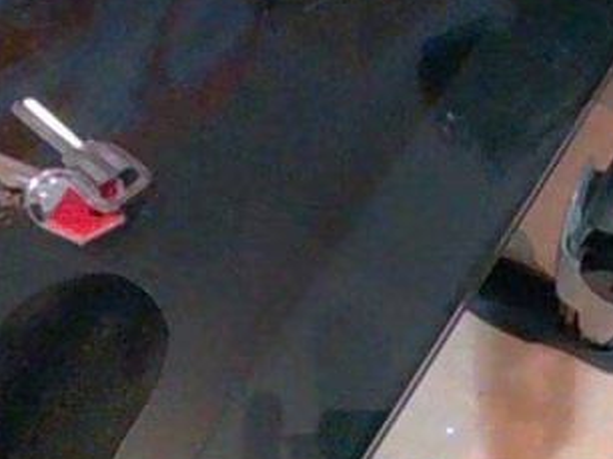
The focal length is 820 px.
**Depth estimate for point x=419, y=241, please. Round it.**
23 centimeters

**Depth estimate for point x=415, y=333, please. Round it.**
23 centimeters

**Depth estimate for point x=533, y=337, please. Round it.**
76 centimeters

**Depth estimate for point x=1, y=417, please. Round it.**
7 centimeters

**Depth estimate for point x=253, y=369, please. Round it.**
23 centimeters

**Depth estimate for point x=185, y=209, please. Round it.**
23 centimeters

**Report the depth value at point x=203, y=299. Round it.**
23 centimeters

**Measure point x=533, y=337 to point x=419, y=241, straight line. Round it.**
57 centimeters

